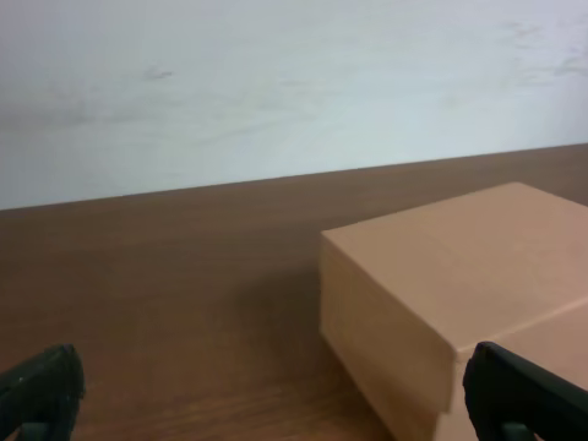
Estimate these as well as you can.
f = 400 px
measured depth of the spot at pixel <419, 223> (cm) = 29.6
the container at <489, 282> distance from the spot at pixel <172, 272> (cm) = 31.4
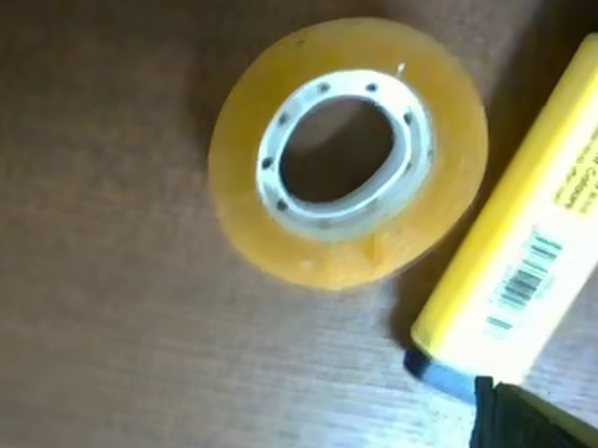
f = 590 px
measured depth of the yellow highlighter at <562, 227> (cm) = 13.3
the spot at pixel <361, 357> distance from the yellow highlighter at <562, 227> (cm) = 5.6
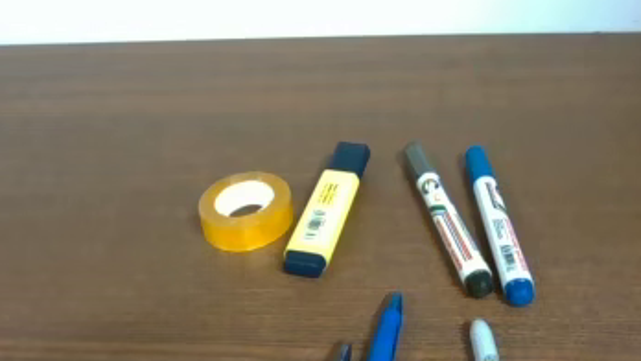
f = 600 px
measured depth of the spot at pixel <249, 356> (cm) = 29.1
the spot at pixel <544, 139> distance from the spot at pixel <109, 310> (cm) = 32.1
